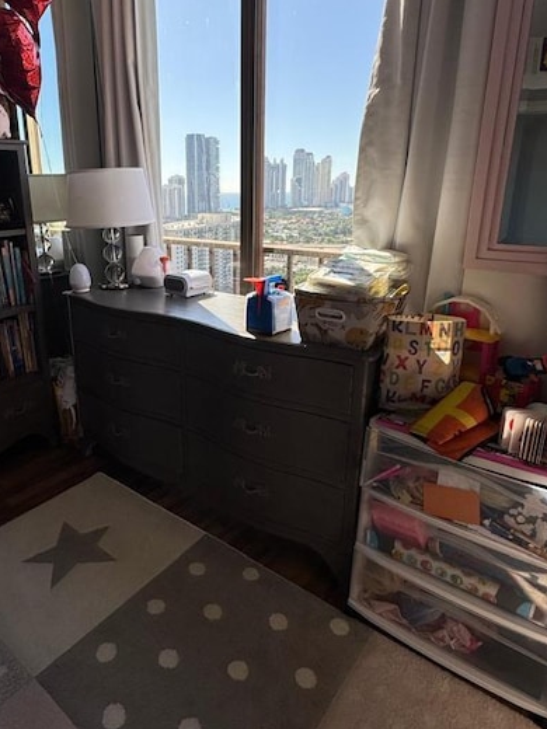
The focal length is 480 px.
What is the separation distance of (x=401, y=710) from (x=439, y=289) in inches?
44.8

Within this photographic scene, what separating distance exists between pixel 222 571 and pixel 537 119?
1651 mm

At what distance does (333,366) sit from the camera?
141 cm

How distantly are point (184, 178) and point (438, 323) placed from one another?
1.62 metres

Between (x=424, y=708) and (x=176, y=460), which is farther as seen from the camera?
(x=176, y=460)

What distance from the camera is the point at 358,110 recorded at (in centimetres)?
173

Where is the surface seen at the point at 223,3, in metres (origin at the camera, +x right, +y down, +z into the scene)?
(-0.22, -1.58, 1.94)

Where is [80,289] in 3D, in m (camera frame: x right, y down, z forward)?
(-0.87, -0.34, 2.03)

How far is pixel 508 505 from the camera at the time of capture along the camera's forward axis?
131 cm

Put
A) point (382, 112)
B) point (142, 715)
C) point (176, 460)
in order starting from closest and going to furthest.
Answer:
point (142, 715), point (382, 112), point (176, 460)

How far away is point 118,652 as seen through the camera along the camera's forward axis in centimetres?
137

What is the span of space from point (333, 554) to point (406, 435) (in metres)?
0.50

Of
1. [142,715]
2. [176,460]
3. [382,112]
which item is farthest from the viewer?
[176,460]

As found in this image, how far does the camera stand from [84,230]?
2537 mm

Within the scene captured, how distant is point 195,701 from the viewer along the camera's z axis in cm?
128

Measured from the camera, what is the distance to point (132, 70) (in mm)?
2083

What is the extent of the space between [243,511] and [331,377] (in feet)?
2.05

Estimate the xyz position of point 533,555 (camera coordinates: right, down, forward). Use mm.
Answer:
(603, 441, 1258)

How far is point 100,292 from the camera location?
203cm

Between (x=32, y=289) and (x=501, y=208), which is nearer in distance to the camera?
(x=501, y=208)

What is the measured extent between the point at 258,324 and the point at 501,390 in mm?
714

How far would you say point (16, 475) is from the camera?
6.80 feet

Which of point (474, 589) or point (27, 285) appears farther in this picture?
point (27, 285)
